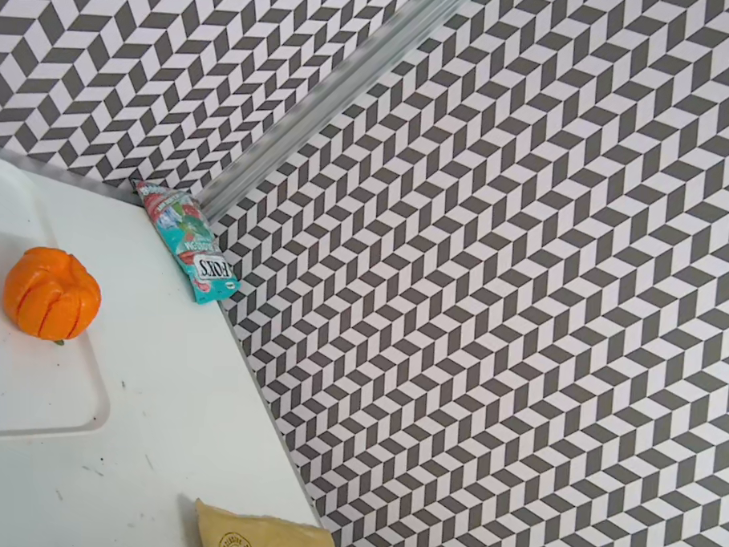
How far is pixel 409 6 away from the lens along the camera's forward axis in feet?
2.37

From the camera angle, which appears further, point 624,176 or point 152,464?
point 624,176

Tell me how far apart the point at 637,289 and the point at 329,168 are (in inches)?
16.39

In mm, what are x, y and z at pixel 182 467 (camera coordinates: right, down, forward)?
(-191, 193, 530)

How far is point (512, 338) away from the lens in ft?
2.23

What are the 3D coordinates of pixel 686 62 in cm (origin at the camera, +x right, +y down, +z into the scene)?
(34.3, -20.6, 64.9)

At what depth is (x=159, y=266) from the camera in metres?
0.71

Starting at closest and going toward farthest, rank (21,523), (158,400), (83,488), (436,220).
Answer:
(21,523) < (83,488) < (158,400) < (436,220)

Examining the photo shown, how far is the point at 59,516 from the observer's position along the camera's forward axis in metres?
0.38

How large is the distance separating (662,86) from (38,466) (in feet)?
2.35

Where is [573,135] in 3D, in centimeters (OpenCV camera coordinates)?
(24.1, -14.4, 68.1)

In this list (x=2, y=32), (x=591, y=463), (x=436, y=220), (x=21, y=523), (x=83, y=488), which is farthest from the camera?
(x=436, y=220)

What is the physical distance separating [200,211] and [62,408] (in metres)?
0.43

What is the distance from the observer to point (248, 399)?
717 mm

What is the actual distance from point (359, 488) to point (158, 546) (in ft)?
1.12

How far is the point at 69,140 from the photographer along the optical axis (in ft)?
1.96

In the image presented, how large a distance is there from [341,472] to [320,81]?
500mm

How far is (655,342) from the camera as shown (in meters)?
0.63

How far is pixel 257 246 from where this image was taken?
2.660 ft

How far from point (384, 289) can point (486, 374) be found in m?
0.17

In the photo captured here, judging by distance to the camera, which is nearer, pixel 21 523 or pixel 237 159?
pixel 21 523

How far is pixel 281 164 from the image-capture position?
0.81 meters

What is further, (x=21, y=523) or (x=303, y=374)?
(x=303, y=374)
